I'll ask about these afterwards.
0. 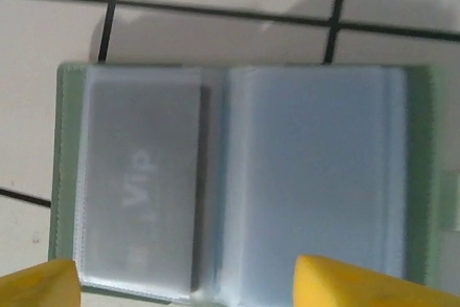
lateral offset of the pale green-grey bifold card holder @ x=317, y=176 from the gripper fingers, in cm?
right 5 centimeters
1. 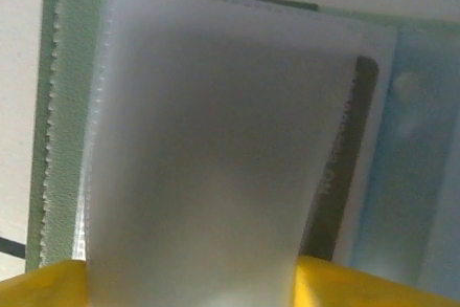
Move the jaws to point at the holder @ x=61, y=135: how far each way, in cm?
left 3 centimeters; up 3 centimeters
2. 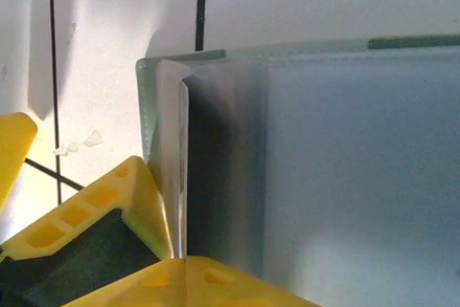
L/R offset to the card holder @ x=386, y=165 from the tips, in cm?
right 5 centimeters
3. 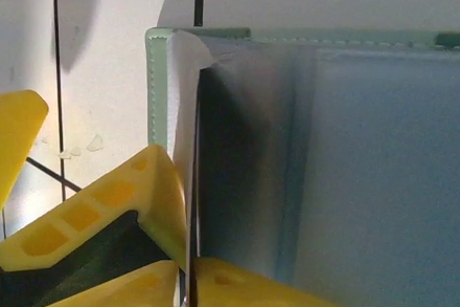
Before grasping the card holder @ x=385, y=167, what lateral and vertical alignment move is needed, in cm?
right 5 centimeters; up 2 centimeters
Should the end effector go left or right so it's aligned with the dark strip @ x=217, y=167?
right
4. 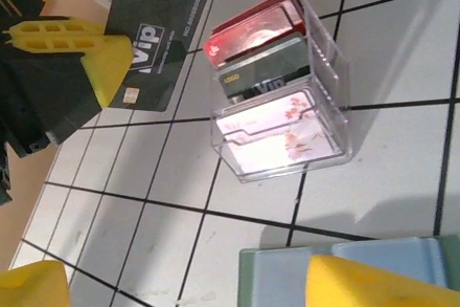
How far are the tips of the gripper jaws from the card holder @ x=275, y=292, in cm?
23 centimeters
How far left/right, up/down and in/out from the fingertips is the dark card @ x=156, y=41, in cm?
left 1 centimeter; up 1 centimeter; forward 17 centimeters
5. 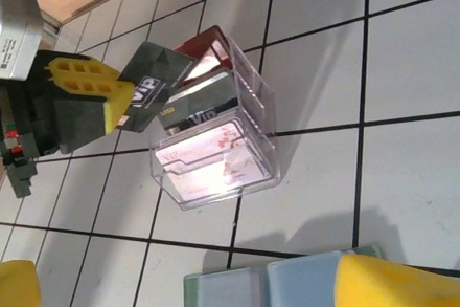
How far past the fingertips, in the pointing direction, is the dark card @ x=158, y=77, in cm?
23 centimeters
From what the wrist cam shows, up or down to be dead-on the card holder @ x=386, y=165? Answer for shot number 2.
up
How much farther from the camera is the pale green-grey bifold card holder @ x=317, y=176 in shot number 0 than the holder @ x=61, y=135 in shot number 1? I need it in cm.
6 centimeters
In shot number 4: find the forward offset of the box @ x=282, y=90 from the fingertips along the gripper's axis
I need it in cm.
23 centimeters
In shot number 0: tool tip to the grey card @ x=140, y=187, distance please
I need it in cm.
9 centimeters
